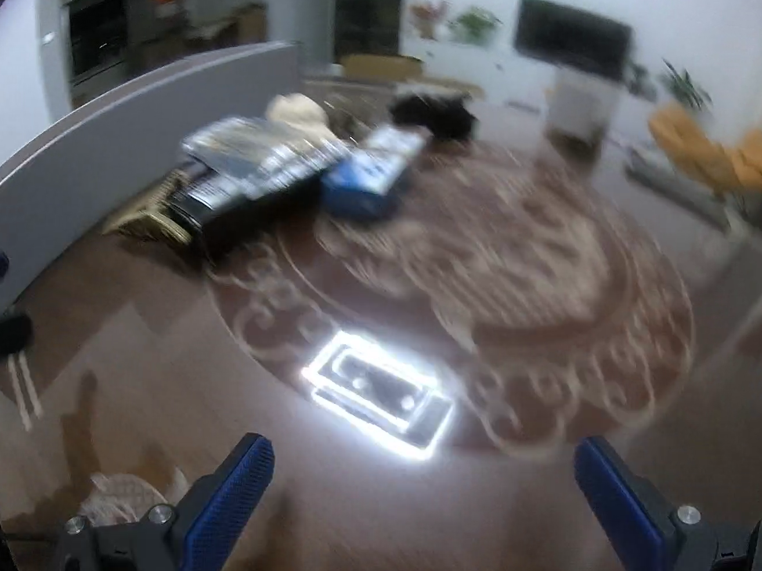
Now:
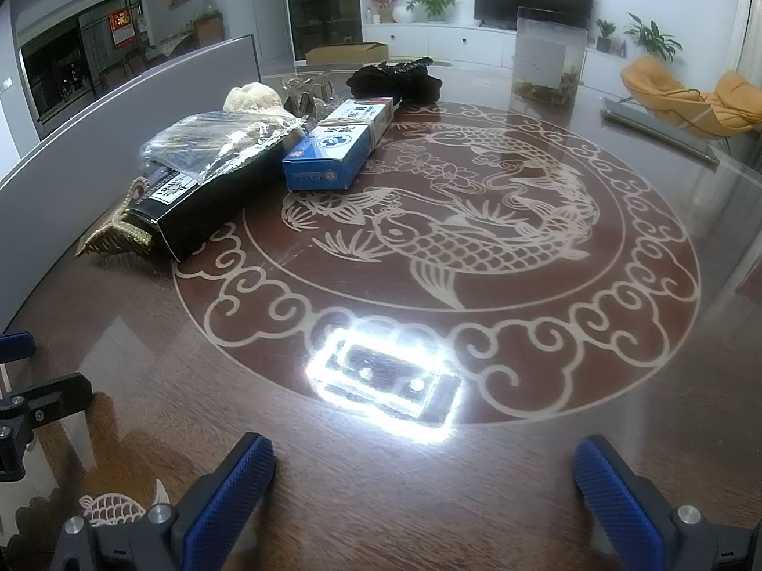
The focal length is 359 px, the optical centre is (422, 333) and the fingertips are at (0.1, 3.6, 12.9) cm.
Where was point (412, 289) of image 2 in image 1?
[432, 325]
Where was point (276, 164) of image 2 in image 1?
[315, 183]
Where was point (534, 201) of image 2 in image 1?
[550, 253]
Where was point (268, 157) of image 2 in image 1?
[310, 177]
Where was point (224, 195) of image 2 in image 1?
[264, 206]
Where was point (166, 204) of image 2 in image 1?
[207, 206]
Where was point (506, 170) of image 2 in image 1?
[528, 219]
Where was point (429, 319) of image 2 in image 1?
[445, 355]
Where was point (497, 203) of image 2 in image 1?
[516, 252]
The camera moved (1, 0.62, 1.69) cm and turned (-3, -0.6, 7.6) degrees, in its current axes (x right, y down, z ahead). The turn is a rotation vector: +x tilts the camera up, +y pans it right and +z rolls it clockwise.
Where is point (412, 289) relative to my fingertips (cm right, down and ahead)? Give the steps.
In image 1: (432, 325)
Lens distortion: small
Without the rotation = (432, 325) rotated by (3, 0.6, -7.6) degrees = (433, 305)
Parallax in x = 433 - 412 = 21 px
Pixels from centre = 433 - 422 = 11 px
Depth = (focal length * move right - pixels from centre * move ahead) / parallax = (359 * 1 - 11 * 1.69) / 21 = (359 - 18.59) / 21 = 340.41 / 21 = 16.2 cm
Right of the camera = (x - centre x) * depth / focal length = (412 - 422) * 16.2 / 359 = -0.5 cm
Down from the camera = (y - centre y) * depth / focal length = (289 - 333) * 16.2 / 359 = -2.0 cm
Offset = (right, down, depth) - fingertips = (-0.5, -2.0, 16.2) - (0.1, 3.6, 12.9) = (-0.6, -5.6, 3.3) cm
Would the fingertips close on that exact spot? no
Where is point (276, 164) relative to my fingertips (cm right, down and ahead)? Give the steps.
In image 1: (315, 183)
Lens distortion: too large to triangulate
Estimated depth ~ 21.1 cm
Right of the camera ~ -10.0 cm
Down from the camera ~ -11.6 cm
Offset = (right, down, depth) - fingertips = (-10.0, -11.6, 21.1) - (0.1, 3.6, 12.9) = (-10.1, -15.2, 8.2) cm
Would the fingertips close on that exact spot? no
